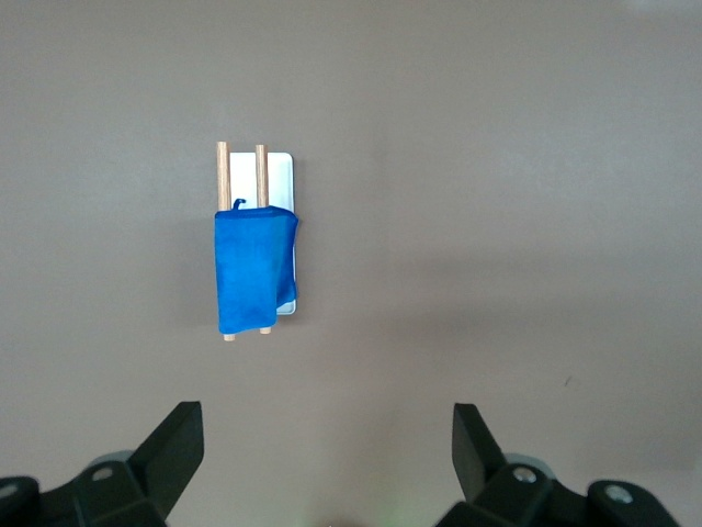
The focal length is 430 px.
<question>Which side of the fingers is the towel located at column 252, row 269 on, and how far over? Tell me briefly.</question>
<answer>116 mm left, approximately.</answer>
